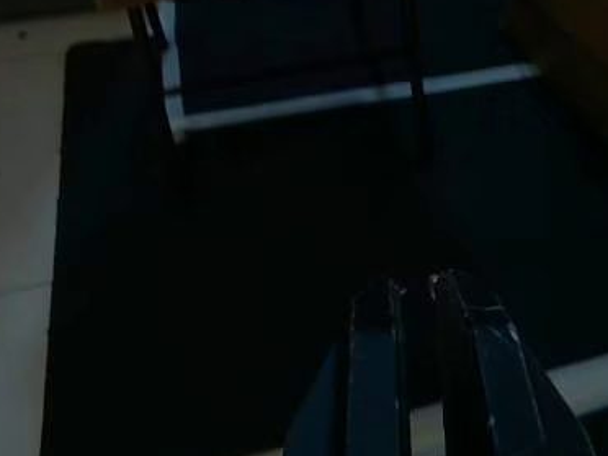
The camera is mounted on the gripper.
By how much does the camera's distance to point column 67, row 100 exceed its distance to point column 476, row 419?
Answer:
43.0 inches
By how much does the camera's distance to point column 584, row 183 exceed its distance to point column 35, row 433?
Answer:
5.3 inches
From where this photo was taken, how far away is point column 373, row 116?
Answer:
42.3 inches
